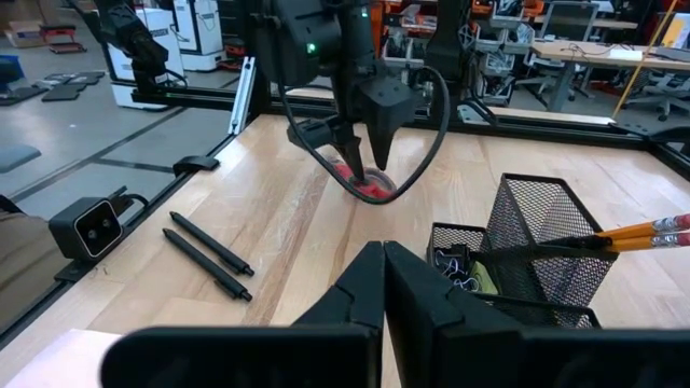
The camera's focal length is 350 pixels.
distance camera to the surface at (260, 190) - 458 mm
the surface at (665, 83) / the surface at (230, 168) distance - 4281 mm
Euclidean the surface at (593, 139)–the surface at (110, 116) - 3171 mm
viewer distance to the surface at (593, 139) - 630 mm
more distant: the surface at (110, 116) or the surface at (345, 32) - The surface at (110, 116)
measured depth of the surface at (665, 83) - 3231 mm
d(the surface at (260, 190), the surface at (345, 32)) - 222 mm
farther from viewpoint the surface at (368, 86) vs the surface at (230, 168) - The surface at (230, 168)
